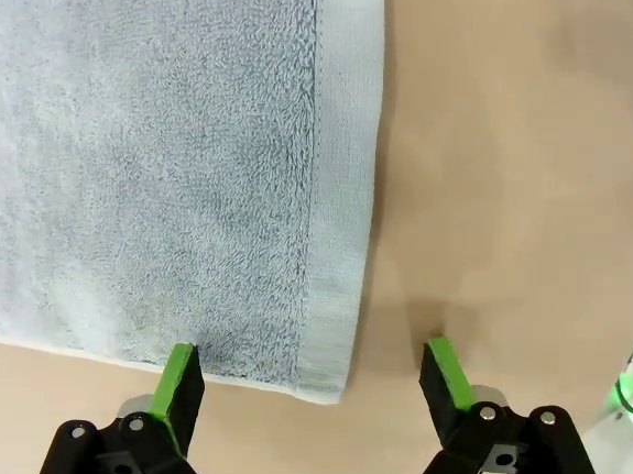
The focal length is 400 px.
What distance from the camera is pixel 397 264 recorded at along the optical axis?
131 mm

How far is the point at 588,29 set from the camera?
94 millimetres

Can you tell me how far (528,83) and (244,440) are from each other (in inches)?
7.40

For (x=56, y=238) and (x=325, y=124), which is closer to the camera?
(x=325, y=124)

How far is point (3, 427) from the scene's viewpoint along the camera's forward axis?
8.13 inches

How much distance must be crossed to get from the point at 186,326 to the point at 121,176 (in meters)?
0.062

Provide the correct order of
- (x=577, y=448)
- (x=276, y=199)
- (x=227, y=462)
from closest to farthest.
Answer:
1. (x=577, y=448)
2. (x=276, y=199)
3. (x=227, y=462)

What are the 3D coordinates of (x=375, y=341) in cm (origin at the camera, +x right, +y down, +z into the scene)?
(2.2, 3.9, 14.3)

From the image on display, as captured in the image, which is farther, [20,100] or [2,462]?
[2,462]

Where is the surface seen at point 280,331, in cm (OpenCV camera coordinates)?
(-1.3, 3.5, 14.4)

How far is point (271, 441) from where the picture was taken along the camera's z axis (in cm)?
17.1

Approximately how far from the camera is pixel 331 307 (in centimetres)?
13.9

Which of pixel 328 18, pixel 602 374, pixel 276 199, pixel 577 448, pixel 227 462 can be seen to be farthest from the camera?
pixel 227 462

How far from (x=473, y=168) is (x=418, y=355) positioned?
73mm

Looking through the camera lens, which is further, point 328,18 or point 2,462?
point 2,462

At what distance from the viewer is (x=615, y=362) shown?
0.464ft

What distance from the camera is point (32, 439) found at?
20.4 centimetres

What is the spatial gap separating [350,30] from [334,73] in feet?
0.045

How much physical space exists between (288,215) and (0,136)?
0.403 feet

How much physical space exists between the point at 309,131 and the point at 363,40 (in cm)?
3.1

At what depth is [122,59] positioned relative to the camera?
10.9 centimetres

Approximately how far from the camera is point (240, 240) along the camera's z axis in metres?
0.131

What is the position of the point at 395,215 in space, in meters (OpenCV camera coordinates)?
(0.025, -0.007, 0.124)
